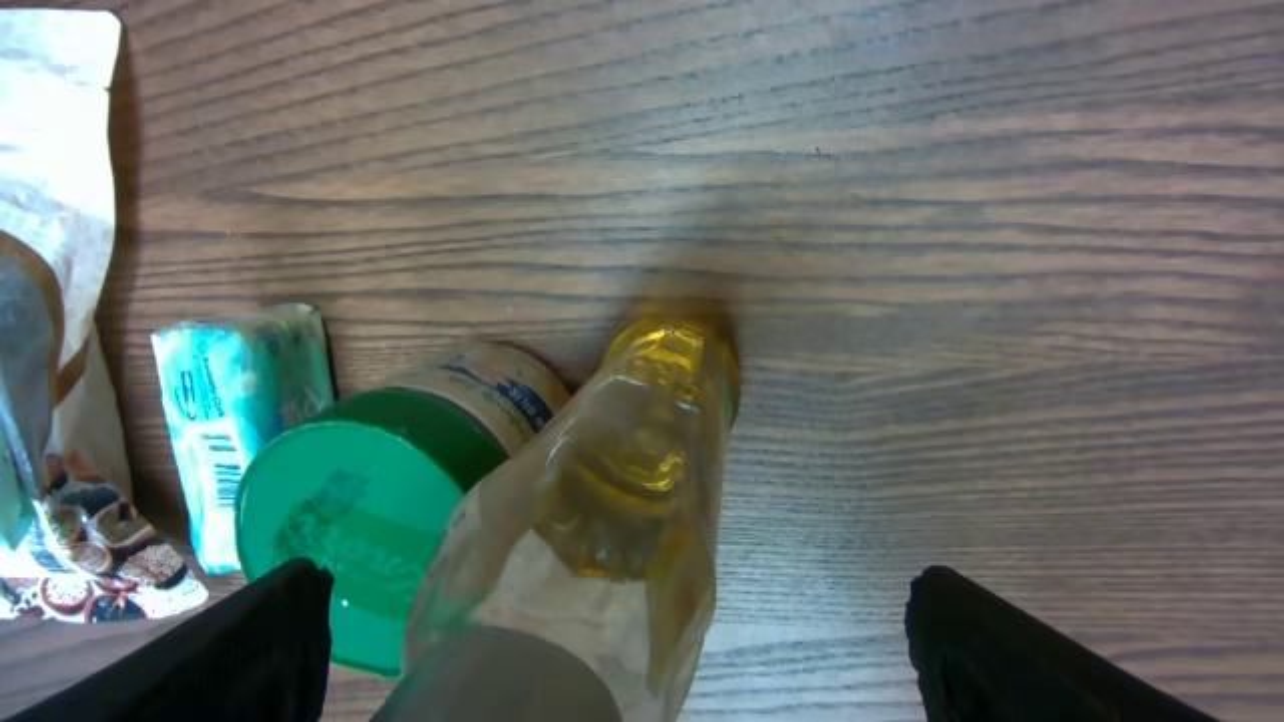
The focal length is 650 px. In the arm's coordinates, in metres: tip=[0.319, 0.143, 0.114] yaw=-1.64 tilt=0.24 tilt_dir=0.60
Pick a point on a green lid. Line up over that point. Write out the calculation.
Green lid: at (354, 488)
Going straight down, the gripper lands at: (695, 378)
Gap right in the image ≈ -0.070 m
Gap up in the image ≈ -0.006 m
Image right, in the arm's axes = (cos(yaw), sin(yaw)) = (cos(-1.64), sin(-1.64)) = (-0.069, -0.998)
Image up, in the arm's axes = (-sin(yaw), cos(yaw)) = (0.998, -0.069)
Move = gap right * image right + gap up * image up = -0.070 * (-0.069, -0.998) + (-0.006) * (0.998, -0.069) = (-0.001, 0.070) m
Goal = tip + move = (0.319, 0.143) + (-0.001, 0.070) = (0.318, 0.213) m
Distance to move = sqrt((-0.001)^2 + 0.070^2) = 0.070 m
Lined up to begin with (within 0.02 m)? 0.070 >= 0.02, so no
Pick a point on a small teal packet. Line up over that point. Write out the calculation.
Small teal packet: at (243, 368)
Going straight down, the gripper lands at: (695, 378)
Gap right in the image ≈ -0.129 m
Gap up in the image ≈ 0.008 m
Image right, in the arm's axes = (cos(yaw), sin(yaw)) = (cos(-1.64), sin(-1.64)) = (-0.069, -0.998)
Image up, in the arm's axes = (-sin(yaw), cos(yaw)) = (0.998, -0.069)
Move = gap right * image right + gap up * image up = -0.129 * (-0.069, -0.998) + 0.008 * (0.998, -0.069) = (0.017, 0.128) m
Goal = tip + move = (0.319, 0.143) + (0.017, 0.128) = (0.336, 0.271) m
Distance to move = sqrt(0.017^2 + 0.128^2) = 0.129 m
Lined up to begin with (within 0.02 m)? 0.129 >= 0.02, so no
